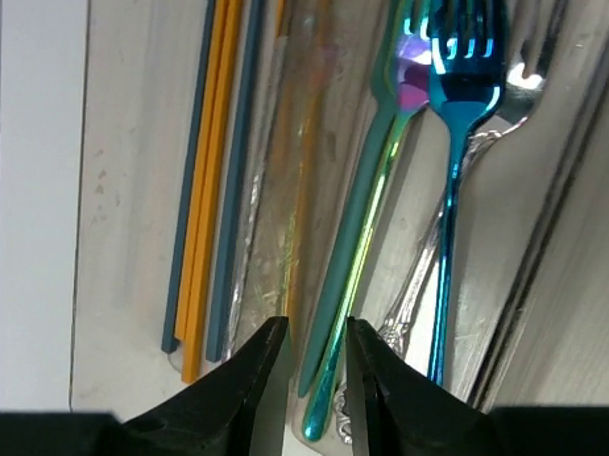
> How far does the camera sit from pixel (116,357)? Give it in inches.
~11.8 inches
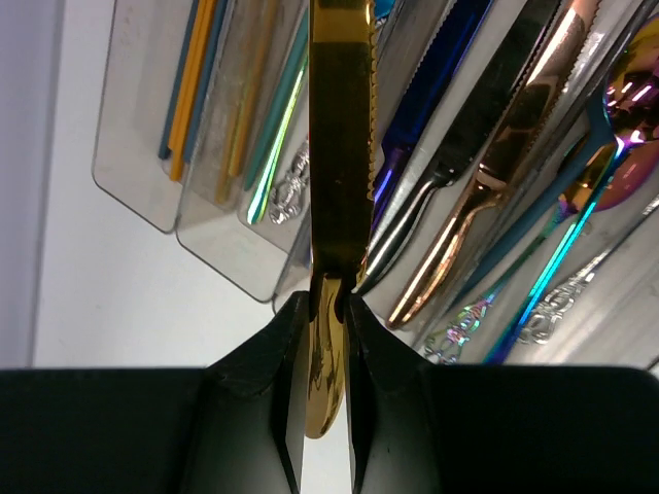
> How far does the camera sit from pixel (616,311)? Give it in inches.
~8.2 inches
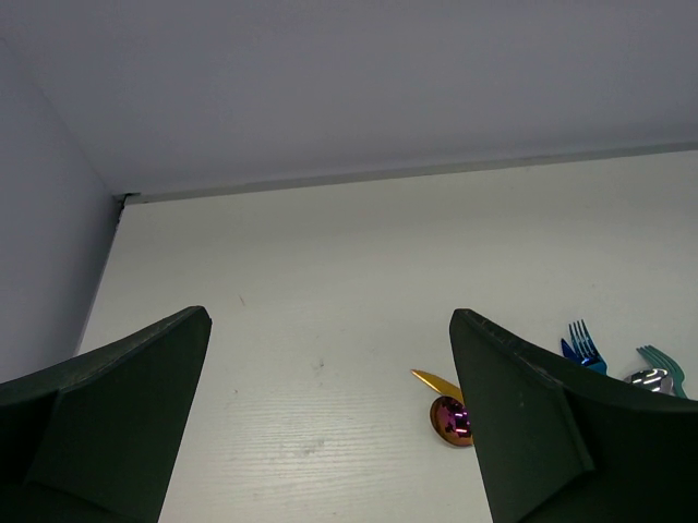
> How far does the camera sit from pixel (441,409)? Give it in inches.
~16.1 inches
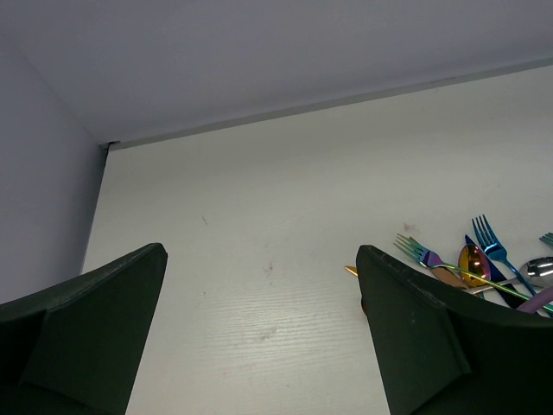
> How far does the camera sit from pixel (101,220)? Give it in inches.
~22.2 inches
